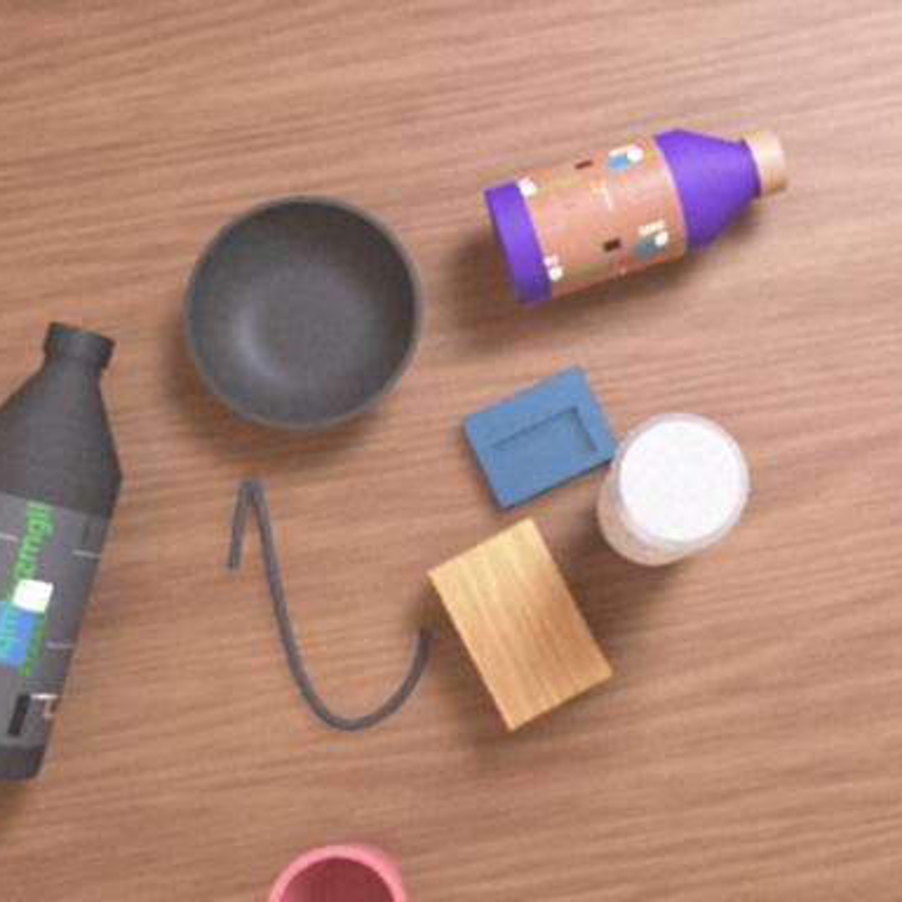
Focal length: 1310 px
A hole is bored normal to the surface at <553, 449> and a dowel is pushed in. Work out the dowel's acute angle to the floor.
90°
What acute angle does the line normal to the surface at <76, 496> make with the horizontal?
39°
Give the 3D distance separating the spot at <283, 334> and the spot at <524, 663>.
7.8 inches
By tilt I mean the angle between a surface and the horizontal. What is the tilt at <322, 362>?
0°
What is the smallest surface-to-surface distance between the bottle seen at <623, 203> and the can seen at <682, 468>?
3.2 inches
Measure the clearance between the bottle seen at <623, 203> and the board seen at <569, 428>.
1.4 inches
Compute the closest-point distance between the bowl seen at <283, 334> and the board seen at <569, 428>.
1.4 inches
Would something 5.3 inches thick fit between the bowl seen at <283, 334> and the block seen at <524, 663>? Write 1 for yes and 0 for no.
0
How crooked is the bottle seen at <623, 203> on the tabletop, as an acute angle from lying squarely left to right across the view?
18°
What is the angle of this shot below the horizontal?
82°
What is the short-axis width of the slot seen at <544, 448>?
0.9 inches
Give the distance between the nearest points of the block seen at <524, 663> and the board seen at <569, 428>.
0.4 inches
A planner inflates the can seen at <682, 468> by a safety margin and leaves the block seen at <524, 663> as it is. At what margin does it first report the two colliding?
1.1 inches
